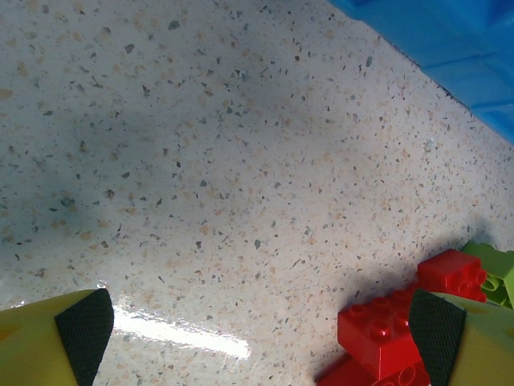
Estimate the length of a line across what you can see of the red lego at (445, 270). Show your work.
True span: about 3.9 cm
Edges: (419, 265), (485, 279)
Span in pixels = sqrt((485 - 419)^2 + (279 - 265)^2) = 67 px
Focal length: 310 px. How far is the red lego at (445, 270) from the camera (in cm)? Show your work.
Depth = focal length * true span / span in pixels = 310 * 3.9 / 67 = 18.0 cm
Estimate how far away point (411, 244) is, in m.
0.19
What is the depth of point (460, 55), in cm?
11.8
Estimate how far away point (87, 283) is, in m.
0.12
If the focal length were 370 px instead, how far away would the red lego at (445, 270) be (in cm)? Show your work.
Depth = focal length * true span / span in pixels = 370 * 3.9 / 67 = 21.5 cm
